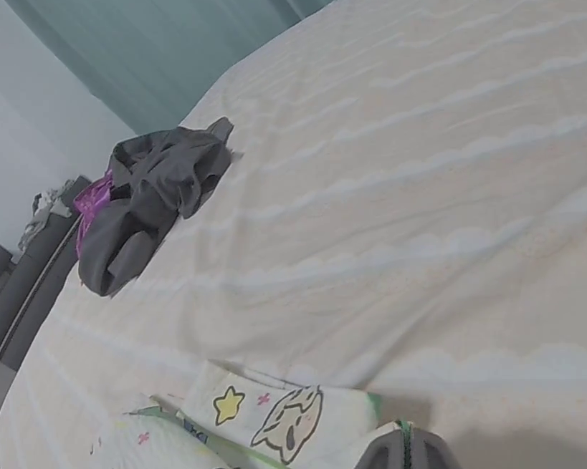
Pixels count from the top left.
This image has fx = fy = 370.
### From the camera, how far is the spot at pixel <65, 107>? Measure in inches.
89.3 in

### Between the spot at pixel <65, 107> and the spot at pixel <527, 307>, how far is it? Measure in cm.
279.7 cm

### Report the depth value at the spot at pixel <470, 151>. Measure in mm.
216 mm

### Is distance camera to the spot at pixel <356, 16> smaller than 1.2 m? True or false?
true

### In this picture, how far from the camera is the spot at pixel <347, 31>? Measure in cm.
65.7 cm

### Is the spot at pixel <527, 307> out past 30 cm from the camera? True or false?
false

